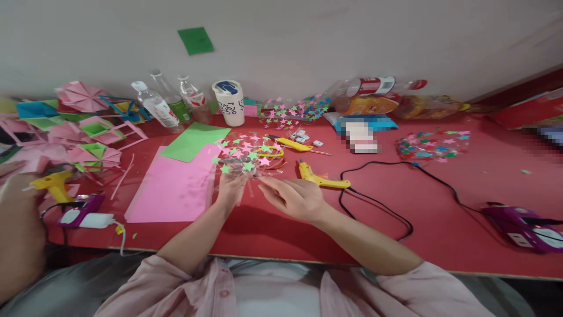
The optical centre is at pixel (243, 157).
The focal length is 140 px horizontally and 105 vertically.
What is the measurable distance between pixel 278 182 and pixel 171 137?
489 mm

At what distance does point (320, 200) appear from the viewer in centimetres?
18.3

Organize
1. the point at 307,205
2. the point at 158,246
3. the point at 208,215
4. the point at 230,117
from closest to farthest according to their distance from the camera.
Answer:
the point at 307,205 < the point at 208,215 < the point at 158,246 < the point at 230,117

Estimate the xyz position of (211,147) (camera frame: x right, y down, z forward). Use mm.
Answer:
(-112, -46, 481)

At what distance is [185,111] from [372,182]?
0.642 meters

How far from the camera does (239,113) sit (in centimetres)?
46.9

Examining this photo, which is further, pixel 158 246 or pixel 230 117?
pixel 230 117

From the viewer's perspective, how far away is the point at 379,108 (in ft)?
1.481

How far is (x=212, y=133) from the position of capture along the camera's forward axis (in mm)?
523

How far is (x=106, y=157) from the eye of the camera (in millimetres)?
425

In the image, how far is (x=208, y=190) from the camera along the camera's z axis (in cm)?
38.8

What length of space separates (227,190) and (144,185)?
0.952ft

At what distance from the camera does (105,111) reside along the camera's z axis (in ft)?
1.714

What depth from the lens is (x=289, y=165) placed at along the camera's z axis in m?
0.418

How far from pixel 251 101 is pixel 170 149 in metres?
0.379

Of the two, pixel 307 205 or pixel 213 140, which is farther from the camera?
pixel 213 140

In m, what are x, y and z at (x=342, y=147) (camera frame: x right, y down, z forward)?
(0.310, -0.041, 0.438)

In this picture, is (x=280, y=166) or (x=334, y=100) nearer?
(x=280, y=166)

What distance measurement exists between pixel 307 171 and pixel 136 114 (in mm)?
680

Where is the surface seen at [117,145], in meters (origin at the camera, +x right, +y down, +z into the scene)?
(-0.481, -0.060, 0.531)

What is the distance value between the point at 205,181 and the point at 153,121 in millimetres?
444

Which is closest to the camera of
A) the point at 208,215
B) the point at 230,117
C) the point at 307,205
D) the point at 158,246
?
the point at 307,205

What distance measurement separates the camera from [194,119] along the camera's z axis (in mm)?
542
